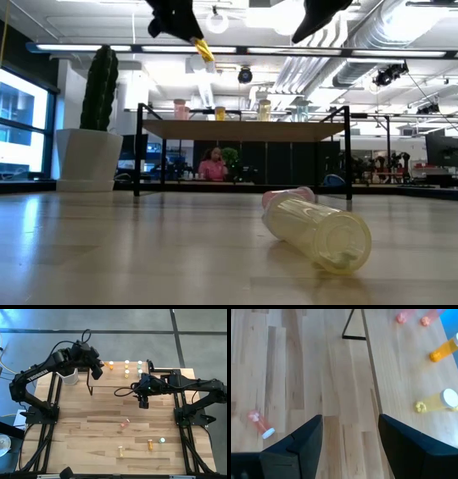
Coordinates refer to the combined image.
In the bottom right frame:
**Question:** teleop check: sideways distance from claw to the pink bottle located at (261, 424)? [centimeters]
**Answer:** Roughly 17.7 centimeters left.

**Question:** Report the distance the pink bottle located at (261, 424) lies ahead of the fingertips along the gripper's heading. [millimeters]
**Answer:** Looks like 188 millimeters.

